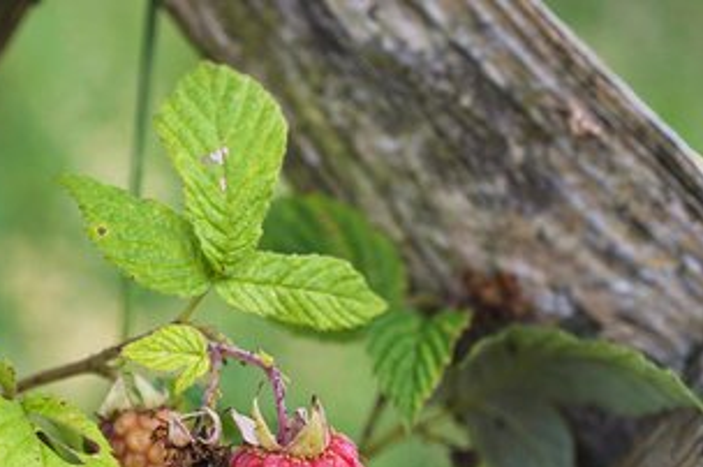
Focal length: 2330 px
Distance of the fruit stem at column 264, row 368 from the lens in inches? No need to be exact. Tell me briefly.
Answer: Maybe 12 inches.
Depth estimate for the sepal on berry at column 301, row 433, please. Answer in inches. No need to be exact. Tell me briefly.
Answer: 12 inches, roughly.
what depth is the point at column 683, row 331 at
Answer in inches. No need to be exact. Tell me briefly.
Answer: Close to 15 inches.
